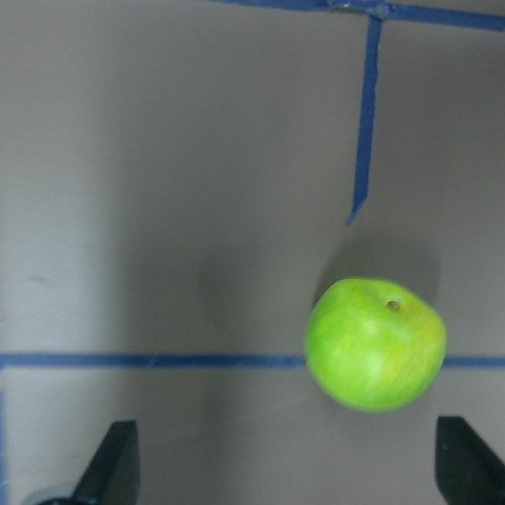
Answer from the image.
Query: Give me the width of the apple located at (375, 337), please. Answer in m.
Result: Probably around 0.081 m.
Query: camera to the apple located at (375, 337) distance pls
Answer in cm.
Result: Somewhere near 27.6 cm.
